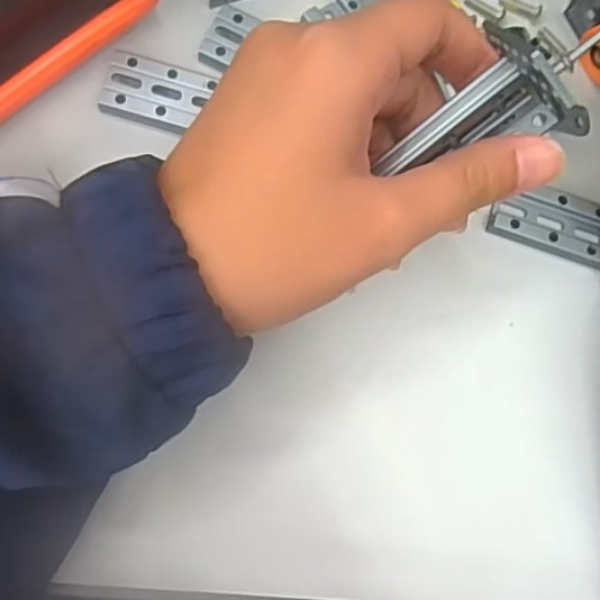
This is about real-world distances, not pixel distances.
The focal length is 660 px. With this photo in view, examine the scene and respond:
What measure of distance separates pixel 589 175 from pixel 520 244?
1.82 inches

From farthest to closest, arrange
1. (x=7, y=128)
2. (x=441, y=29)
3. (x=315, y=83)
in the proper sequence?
(x=7, y=128) → (x=441, y=29) → (x=315, y=83)

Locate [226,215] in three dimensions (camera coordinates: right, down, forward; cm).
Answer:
(-1.9, -2.1, 16.5)

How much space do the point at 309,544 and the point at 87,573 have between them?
3.10 inches

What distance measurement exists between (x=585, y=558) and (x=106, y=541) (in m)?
0.18

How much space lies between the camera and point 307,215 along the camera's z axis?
0.17 metres

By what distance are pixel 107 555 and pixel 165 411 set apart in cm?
7.3

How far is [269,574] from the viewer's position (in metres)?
0.23

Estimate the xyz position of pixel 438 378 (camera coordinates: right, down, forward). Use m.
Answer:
(0.053, 0.030, 0.260)

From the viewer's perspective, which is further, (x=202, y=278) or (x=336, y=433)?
(x=336, y=433)

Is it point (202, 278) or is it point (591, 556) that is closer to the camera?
point (202, 278)

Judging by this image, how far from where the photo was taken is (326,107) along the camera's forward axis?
16.4 cm

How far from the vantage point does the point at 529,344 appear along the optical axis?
26.5cm

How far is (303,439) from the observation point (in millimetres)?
248

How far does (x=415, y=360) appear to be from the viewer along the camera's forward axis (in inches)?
10.20

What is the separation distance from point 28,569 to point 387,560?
12.5cm

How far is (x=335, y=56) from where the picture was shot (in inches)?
6.43

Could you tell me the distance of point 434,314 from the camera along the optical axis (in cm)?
26.2

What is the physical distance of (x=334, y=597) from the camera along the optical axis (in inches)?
9.41

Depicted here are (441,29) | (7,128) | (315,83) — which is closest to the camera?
(315,83)

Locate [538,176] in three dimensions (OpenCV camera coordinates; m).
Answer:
(0.069, -0.036, 0.198)

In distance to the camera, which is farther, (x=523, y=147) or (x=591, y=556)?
(x=591, y=556)

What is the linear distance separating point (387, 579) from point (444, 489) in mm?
39
